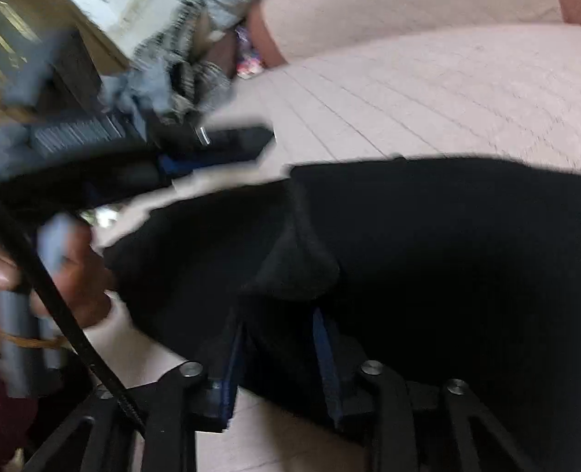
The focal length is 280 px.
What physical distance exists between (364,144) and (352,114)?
6.1 centimetres

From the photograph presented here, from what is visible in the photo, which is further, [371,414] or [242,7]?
[242,7]

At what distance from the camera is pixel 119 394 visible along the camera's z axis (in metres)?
0.06

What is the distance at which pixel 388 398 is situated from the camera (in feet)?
0.21

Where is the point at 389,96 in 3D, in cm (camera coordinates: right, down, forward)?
(10.3, -14.2, 25.1)

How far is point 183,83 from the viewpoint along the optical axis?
0.55 m

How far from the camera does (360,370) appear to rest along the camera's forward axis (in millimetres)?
76

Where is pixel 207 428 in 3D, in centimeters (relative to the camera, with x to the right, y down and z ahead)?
(-2.3, 5.5, 6.4)

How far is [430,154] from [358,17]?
0.44m

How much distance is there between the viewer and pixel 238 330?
10.0cm

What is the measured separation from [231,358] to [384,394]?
1.94 inches

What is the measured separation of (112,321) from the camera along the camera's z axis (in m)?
0.26

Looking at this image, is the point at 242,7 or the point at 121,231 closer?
the point at 121,231

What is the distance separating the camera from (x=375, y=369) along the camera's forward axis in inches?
2.97

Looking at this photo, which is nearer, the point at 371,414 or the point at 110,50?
the point at 371,414

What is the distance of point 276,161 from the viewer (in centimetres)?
28.4

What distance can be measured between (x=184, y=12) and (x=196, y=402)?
82.3 centimetres

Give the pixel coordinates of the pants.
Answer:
(471, 267)
